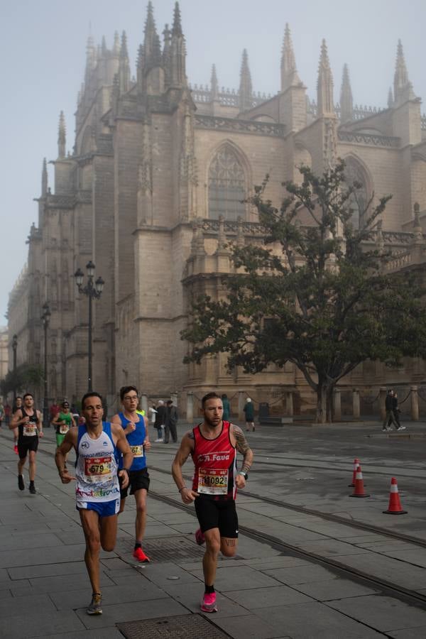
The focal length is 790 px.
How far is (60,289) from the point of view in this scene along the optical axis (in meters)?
64.5

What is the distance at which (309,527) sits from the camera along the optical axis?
8422 mm

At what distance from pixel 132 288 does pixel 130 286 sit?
0.16 meters

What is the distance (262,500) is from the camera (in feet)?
34.6

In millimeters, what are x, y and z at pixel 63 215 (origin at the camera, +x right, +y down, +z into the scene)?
(-12413, -8639, 65375)

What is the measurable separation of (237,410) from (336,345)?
33.0 ft

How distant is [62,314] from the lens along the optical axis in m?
63.8

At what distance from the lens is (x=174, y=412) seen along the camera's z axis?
1063 inches

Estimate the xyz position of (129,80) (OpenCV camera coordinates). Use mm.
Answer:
(-6829, -19558, 64438)

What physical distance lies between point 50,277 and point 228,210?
77.5 feet

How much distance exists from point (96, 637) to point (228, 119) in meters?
44.4

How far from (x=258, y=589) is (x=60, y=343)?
59.9 m

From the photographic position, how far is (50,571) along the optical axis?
651 cm

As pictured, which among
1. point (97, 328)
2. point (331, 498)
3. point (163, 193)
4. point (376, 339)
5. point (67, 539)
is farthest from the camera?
point (97, 328)

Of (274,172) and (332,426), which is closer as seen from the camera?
(332,426)

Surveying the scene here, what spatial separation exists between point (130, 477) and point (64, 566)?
1.07 m

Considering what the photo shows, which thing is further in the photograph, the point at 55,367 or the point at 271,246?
the point at 55,367

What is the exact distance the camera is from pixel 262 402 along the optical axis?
120 ft

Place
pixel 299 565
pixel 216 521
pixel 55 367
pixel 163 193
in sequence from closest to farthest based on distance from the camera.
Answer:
pixel 216 521 < pixel 299 565 < pixel 163 193 < pixel 55 367

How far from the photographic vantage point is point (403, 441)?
70.2ft

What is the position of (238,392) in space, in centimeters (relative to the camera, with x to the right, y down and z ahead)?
(117, 331, 3547)

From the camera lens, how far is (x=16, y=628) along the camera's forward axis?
16.2ft

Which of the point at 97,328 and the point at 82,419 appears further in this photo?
the point at 97,328
